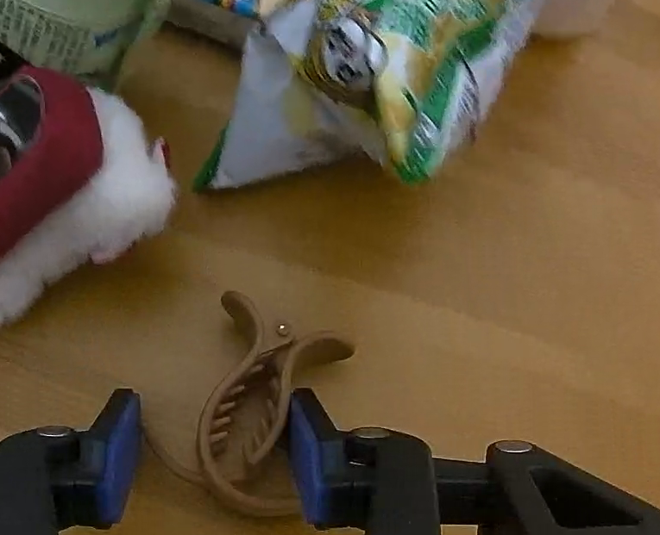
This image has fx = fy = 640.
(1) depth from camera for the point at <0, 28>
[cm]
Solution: Close to 14.8 centimeters.
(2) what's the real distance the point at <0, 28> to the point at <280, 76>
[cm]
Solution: ~8.0 centimeters
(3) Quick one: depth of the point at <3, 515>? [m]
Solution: The depth is 0.065 meters.
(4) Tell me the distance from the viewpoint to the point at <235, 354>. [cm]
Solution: Maybe 17.7 centimeters.
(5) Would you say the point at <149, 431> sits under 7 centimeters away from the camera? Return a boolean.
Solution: False
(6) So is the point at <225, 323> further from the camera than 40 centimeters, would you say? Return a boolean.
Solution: False
